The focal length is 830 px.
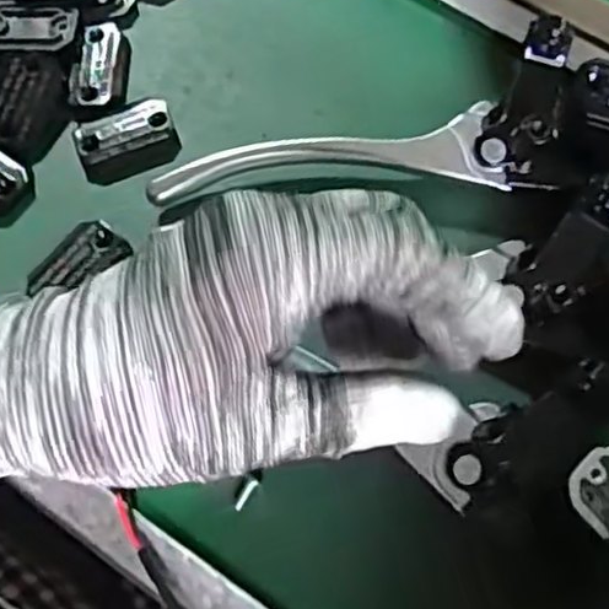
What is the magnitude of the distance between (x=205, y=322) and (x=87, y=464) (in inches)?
1.93

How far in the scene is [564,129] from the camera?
12.96 inches

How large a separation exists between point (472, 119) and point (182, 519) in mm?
188

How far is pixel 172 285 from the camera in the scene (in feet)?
0.694

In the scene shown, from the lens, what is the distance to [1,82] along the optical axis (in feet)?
1.149

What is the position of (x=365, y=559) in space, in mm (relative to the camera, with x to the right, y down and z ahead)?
(22, 89, 306)

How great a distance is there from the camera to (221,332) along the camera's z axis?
0.691 feet

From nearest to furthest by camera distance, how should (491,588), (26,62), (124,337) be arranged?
(124,337), (491,588), (26,62)

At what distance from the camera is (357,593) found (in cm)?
30.3

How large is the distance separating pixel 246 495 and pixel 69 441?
0.107 m

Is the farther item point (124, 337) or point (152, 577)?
point (152, 577)

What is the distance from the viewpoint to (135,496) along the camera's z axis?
30.9 cm

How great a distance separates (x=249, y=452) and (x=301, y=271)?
1.92 inches

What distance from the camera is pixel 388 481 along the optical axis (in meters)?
0.312

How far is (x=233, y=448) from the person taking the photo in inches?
8.62

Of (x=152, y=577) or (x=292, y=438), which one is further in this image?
(x=152, y=577)

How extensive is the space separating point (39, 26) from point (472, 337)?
24.8 cm

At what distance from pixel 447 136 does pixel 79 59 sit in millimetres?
164

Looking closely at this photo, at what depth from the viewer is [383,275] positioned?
21.6 cm

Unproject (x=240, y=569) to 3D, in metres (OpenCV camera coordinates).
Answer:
(-0.022, 0.092, 0.306)

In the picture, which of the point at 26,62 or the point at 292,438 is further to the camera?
the point at 26,62

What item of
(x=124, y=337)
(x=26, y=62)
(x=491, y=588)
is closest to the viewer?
(x=124, y=337)

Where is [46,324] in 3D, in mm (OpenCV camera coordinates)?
(-68, 5, 225)
